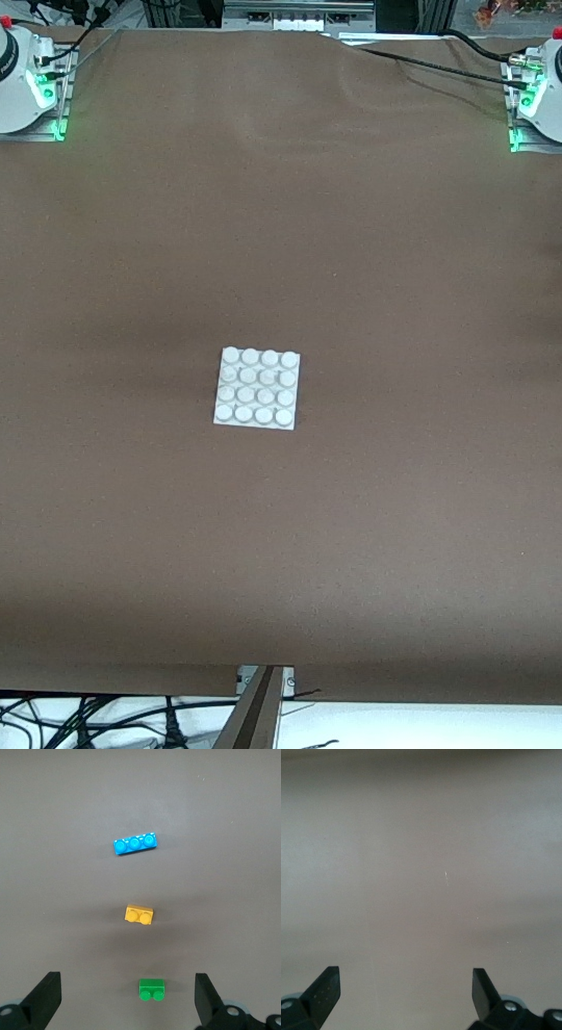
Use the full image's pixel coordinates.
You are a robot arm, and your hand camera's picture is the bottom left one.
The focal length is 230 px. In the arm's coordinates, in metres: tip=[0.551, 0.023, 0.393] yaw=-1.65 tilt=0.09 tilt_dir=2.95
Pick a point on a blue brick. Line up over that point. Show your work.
Blue brick: at (135, 843)
Where the gripper would land: (141, 888)
Offset right in the image ≈ -0.009 m
Offset up in the image ≈ 0.106 m
Image right, in the arm's axes = (cos(yaw), sin(yaw)) = (cos(-1.65), sin(-1.65)) = (-0.079, -0.997)
Image up, in the arm's axes = (-sin(yaw), cos(yaw)) = (0.997, -0.079)
Move = offset right × image right + offset up × image up = -0.009 × (-0.079, -0.997) + 0.106 × (0.997, -0.079) = (0.106, 0.001) m
Target = tip + move = (0.551, 0.023) + (0.106, 0.001) = (0.657, 0.024) m
Distance to move = √(0.106² + 0.001²) = 0.106 m
Lined up to begin with (within 0.02 m)? 0.106 ≥ 0.02, so no
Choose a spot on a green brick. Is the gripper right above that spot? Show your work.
Green brick: at (151, 989)
Where the gripper would land: (141, 888)
Offset right in the image ≈ 0.022 m
Offset up in the image ≈ -0.248 m
Image right, in the arm's axes = (cos(yaw), sin(yaw)) = (cos(-1.65), sin(-1.65)) = (-0.079, -0.997)
Image up, in the arm's axes = (-sin(yaw), cos(yaw)) = (0.997, -0.079)
Move = offset right × image right + offset up × image up = 0.022 × (-0.079, -0.997) + (-0.248) × (0.997, -0.079) = (-0.249, -0.002) m
Target = tip + move = (0.551, 0.023) + (-0.249, -0.002) = (0.302, 0.021) m
Distance to move = √((-0.249)² + (-0.002)²) = 0.249 m
Lined up (within 0.02 m)? 0.249 ≥ 0.02, so no
